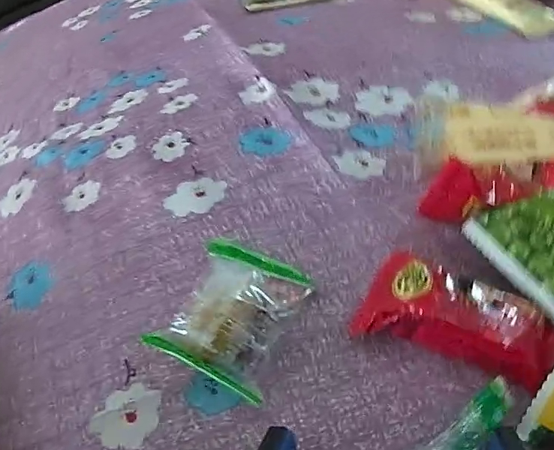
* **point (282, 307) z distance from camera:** 148 millimetres
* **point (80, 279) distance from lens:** 174 millimetres
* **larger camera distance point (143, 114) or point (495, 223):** Point (143, 114)
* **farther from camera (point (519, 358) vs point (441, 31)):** Point (441, 31)
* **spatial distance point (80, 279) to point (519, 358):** 161 millimetres
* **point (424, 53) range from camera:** 248 millimetres
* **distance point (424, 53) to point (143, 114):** 159 millimetres
